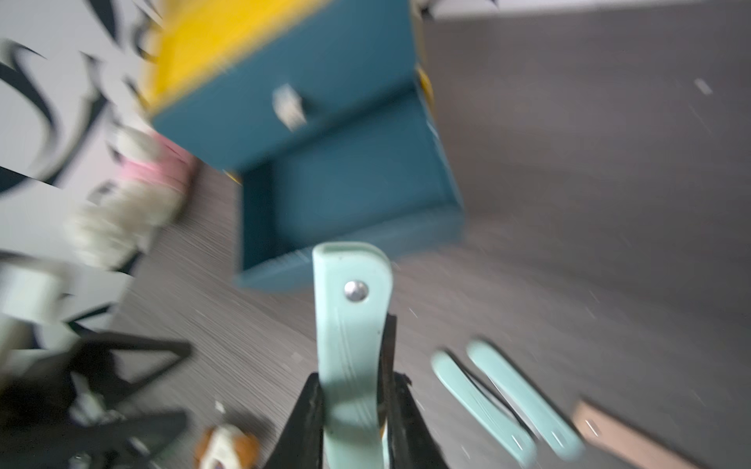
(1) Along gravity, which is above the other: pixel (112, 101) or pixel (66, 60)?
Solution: Pixel (66, 60).
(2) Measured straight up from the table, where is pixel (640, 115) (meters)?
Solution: About 0.000m.
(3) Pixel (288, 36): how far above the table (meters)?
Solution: About 0.226m.
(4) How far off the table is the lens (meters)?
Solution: About 0.304m.
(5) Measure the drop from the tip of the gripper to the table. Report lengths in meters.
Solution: About 0.205m.
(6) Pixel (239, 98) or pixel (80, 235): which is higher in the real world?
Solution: Pixel (239, 98).
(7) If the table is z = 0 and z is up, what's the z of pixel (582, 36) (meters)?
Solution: About 0.000m.
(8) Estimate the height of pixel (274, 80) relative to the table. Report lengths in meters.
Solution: About 0.211m.
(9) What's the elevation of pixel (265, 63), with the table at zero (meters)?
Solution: About 0.221m.
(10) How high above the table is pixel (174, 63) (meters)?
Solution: About 0.230m.
